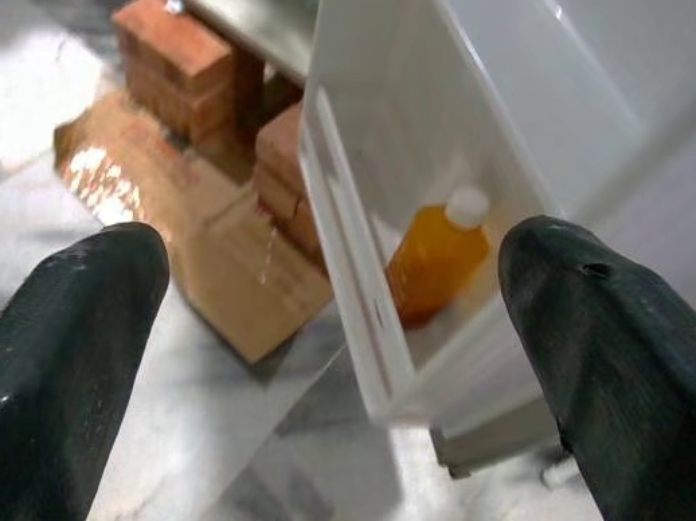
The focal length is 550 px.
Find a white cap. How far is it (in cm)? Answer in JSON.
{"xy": [468, 200], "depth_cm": 41.2}
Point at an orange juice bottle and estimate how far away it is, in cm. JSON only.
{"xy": [441, 250], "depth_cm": 42.8}
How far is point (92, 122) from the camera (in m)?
1.00
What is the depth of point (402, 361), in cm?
39.4
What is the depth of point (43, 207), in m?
0.91
